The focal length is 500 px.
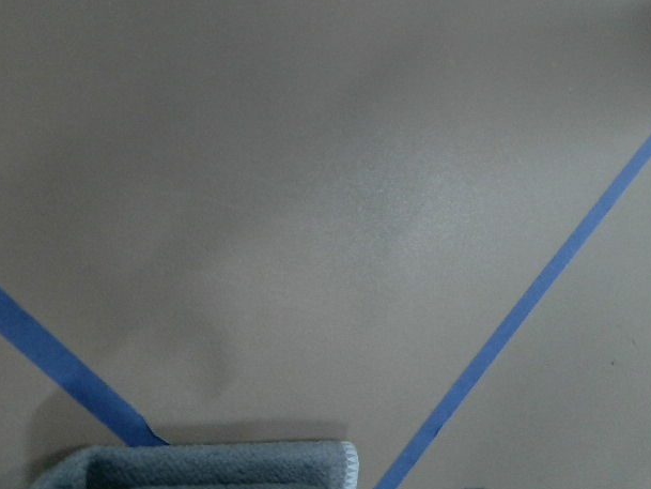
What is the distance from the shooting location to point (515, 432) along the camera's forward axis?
10.03 inches

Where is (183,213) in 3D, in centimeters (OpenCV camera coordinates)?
(-5.2, -1.1, 18.3)

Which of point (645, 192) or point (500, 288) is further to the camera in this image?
point (645, 192)

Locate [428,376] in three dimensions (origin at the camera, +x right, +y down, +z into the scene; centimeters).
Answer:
(4.8, 6.1, 23.1)

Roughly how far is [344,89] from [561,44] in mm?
132

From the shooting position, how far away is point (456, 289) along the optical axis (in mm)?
236

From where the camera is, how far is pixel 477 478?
24.6 centimetres

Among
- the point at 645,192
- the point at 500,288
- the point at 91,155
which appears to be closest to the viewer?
the point at 91,155

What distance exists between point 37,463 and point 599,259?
0.28 meters

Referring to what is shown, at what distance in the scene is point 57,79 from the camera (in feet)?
0.54

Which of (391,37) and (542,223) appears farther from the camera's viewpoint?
(542,223)

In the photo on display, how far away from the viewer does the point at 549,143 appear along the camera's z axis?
0.26 meters

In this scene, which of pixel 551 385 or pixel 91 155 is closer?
pixel 91 155

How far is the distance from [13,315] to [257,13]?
0.14 metres

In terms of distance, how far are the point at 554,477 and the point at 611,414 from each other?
0.05 metres

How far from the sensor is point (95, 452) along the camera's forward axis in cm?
17.2

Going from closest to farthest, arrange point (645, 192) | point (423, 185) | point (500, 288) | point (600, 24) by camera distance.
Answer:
point (423, 185)
point (500, 288)
point (600, 24)
point (645, 192)

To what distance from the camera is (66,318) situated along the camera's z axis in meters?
0.17

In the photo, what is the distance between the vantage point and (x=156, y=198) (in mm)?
179

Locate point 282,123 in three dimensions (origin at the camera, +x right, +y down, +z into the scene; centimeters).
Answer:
(-1.7, -4.8, 19.7)

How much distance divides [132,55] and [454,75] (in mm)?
141

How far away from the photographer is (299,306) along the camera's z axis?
20.3cm

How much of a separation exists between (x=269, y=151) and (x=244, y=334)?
7.3 cm
